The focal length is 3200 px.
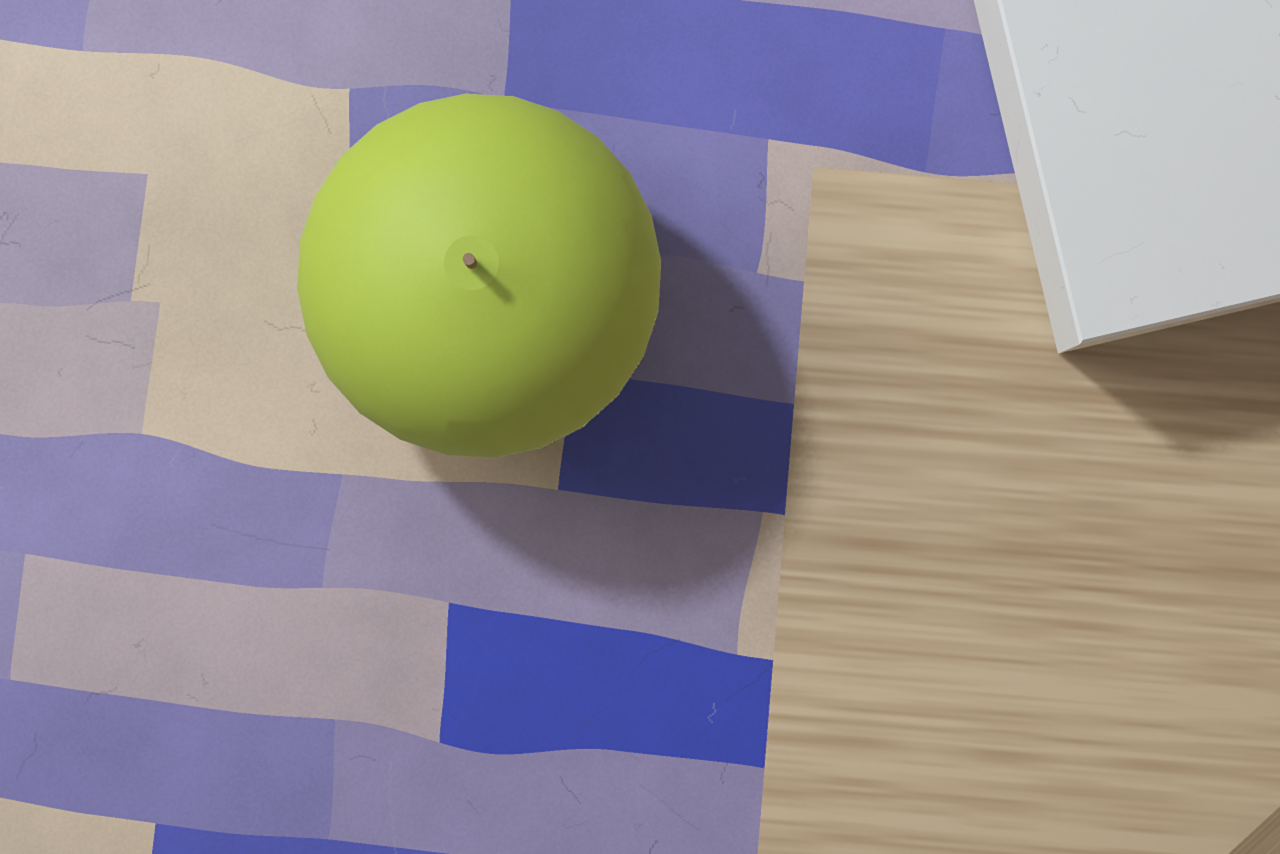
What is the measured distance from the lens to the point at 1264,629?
2.420 ft

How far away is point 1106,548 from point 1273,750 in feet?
0.198

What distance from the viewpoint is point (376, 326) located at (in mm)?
673

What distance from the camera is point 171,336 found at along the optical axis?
74.0 centimetres

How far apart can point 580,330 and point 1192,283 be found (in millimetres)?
137

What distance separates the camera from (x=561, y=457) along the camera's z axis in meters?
0.739

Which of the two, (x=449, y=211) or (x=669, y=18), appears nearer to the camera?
(x=449, y=211)

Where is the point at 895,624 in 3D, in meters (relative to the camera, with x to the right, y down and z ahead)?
(0.059, 0.046, 0.738)

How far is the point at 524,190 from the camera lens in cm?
67.1

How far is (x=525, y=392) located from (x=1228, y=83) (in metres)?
0.170

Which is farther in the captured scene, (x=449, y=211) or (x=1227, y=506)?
(x=1227, y=506)

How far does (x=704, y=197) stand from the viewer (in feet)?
2.432

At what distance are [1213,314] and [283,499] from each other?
0.216m

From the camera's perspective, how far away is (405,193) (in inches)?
26.45

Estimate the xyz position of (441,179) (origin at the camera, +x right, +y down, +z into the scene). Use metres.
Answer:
(-0.042, -0.052, 0.671)

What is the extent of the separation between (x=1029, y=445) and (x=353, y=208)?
171mm

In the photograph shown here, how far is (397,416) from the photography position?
2.249 feet

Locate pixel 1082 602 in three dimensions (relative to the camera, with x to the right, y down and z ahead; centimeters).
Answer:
(10.2, 4.1, 73.8)

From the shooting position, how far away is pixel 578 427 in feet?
2.290

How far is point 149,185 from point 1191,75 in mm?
239

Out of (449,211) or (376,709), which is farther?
(376,709)
